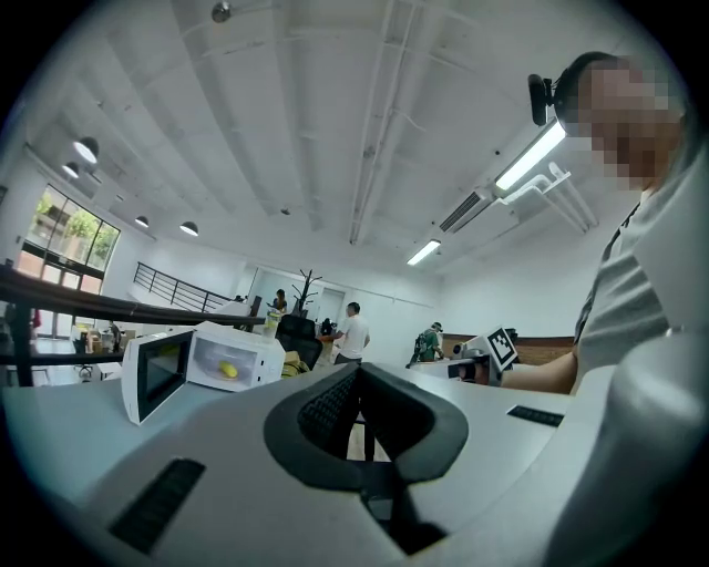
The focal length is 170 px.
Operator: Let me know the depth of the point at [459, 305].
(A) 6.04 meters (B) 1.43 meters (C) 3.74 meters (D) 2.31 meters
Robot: C
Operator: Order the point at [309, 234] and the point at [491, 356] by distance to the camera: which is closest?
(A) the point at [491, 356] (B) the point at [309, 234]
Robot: A
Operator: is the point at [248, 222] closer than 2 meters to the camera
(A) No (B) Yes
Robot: A
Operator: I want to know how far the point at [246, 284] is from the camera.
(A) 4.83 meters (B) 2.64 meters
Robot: A
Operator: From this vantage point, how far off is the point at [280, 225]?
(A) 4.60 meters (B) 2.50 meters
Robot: A
